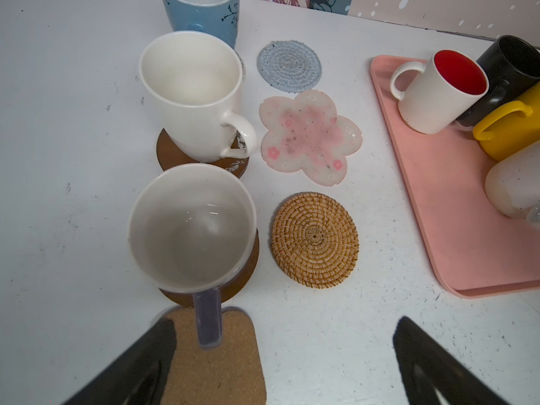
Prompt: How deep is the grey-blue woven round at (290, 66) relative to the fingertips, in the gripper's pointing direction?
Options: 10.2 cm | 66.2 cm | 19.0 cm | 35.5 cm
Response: 35.5 cm

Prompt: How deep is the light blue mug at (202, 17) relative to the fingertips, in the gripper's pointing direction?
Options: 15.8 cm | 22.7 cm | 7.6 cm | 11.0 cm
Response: 22.7 cm

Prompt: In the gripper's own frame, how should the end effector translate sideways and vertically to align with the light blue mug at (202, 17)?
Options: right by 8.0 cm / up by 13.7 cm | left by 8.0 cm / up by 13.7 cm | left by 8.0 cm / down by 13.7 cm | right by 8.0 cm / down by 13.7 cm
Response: left by 8.0 cm / up by 13.7 cm

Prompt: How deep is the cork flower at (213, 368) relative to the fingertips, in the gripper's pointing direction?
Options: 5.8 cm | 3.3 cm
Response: 5.8 cm

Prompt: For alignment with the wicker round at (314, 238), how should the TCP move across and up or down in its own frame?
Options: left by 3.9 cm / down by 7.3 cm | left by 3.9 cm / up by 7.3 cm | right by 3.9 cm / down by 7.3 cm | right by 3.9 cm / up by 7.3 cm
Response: right by 3.9 cm / down by 7.3 cm

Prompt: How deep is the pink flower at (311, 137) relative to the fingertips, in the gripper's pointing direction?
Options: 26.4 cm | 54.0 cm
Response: 26.4 cm

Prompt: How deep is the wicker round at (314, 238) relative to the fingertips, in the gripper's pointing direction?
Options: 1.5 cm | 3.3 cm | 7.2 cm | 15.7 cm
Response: 15.7 cm

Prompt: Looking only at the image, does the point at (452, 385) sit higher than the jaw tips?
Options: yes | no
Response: no

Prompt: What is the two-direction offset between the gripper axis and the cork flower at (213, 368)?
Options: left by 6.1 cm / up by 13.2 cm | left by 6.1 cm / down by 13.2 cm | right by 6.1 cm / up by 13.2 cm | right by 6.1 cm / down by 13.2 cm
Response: left by 6.1 cm / down by 13.2 cm

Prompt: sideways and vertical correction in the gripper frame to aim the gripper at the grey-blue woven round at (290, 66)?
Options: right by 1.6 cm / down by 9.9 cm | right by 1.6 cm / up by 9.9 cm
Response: right by 1.6 cm / up by 9.9 cm

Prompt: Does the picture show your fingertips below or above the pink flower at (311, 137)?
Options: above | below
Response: below

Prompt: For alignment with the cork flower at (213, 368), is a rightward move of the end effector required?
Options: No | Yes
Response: No

